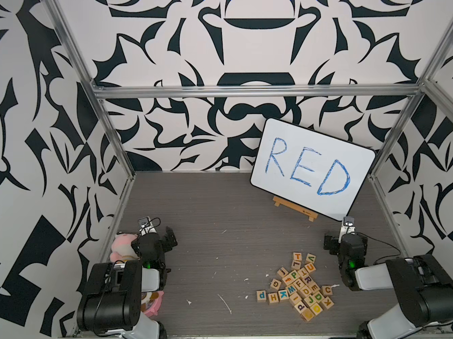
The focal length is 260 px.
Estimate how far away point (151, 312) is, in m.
0.80
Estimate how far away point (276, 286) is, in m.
0.86
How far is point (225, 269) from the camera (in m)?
0.93
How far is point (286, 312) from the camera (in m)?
0.83
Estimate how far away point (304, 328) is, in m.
0.81
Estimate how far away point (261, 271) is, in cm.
92.4
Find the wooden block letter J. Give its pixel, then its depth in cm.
(310, 300), 83.2 cm
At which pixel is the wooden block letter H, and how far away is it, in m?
(273, 297), 0.835 m
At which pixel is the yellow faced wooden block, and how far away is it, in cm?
(307, 315), 80.3 cm
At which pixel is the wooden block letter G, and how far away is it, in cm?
(275, 285), 85.9 cm
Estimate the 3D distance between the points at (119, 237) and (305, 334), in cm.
70.6
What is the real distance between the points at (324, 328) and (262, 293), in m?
0.22
